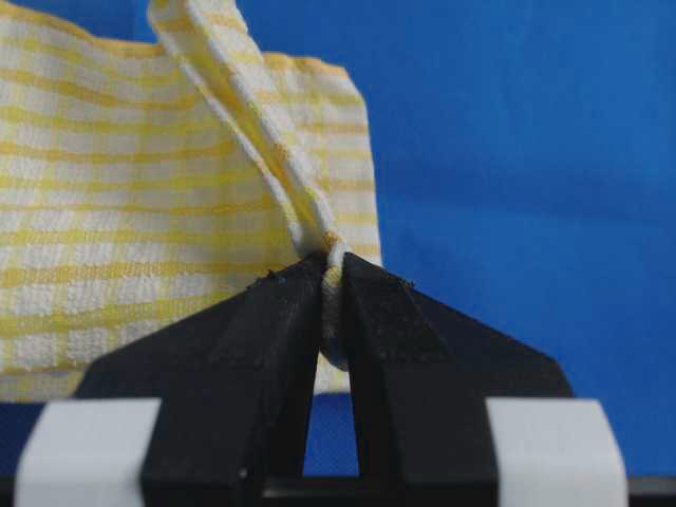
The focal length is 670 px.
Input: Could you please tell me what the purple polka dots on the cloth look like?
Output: The cloth has no purple polka dots; it has yellow stripes on a pale background.
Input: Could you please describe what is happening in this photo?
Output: A gripper with dark jaws is pinching part of a pale cloth with yellow stripes. The rest of the cloth lies on a plain blue surface.
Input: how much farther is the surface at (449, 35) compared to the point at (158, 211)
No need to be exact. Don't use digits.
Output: three inches
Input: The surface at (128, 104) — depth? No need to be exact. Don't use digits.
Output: nine inches
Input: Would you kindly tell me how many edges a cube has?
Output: Twelve edges
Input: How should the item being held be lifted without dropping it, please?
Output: Keep a firm pinch on the gathered fabric and raise it slowly so that it doesn't slip out.
